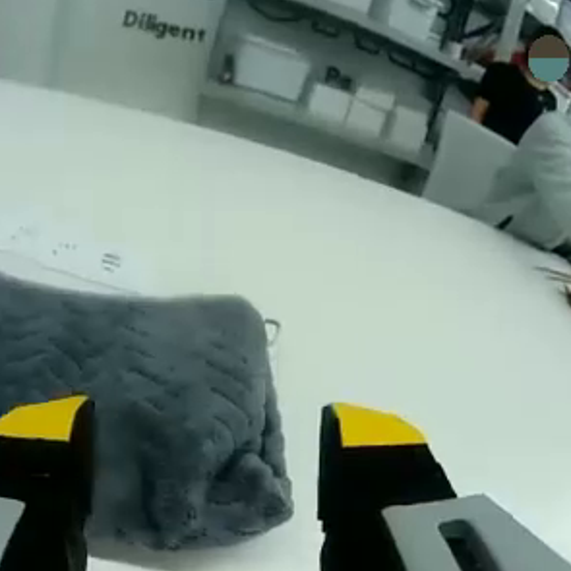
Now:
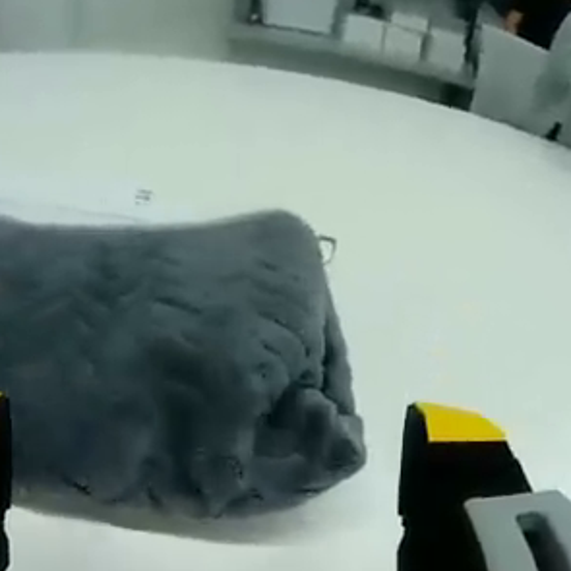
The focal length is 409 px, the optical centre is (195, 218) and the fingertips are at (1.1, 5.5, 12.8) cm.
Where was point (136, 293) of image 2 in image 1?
[105, 357]
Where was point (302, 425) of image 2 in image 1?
[243, 482]
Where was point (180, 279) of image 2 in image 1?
[149, 352]
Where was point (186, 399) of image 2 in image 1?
[150, 455]
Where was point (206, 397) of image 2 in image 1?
[166, 455]
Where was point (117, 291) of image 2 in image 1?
[86, 353]
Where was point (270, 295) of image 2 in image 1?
[221, 374]
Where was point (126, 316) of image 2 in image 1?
[97, 378]
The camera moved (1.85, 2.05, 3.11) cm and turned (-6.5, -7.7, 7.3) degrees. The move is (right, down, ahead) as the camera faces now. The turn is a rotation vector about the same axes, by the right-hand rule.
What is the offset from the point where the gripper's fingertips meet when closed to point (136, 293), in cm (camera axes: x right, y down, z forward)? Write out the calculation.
Same point in image 1: (105, 357)
Lens distortion: small
Without the rotation = (105, 357) rotated by (6.5, 7.7, -7.3) degrees = (178, 311)
Shift in x = 178 - 136 = 42 px
Pixels from centre = 178 - 195 = -17 px
Depth = (focal length * move right - pixels from centre * move ahead) / shift = (409 * 1.85 - (-17) * 3.11) / 42 = (756.65 - (-52.87)) / 42 = 809.52 / 42 = 19.3 cm
Right of the camera = (x - centre x) * depth / focal length = (136 - 195) * 19.3 / 409 = -2.8 cm
Down from the camera = (y - centre y) * depth / focal length = (293 - 218) * 19.3 / 409 = 3.5 cm
Offset = (right, down, depth) - fingertips = (-2.8, 3.5, 19.3) - (1.1, 5.5, 12.8) = (-3.9, -2.0, 6.5) cm
Between the fingers? no
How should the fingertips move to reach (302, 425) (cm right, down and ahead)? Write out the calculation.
Same point in image 1: (243, 482)
Lens distortion: too large to triangulate
Depth ~ 13.4 cm
Right of the camera ~ 4.0 cm
Down from the camera ~ 7.7 cm
Offset = (right, down, depth) - fingertips = (4.0, 7.7, 13.4) - (1.1, 5.5, 12.8) = (2.9, 2.2, 0.6) cm
Between the fingers? no
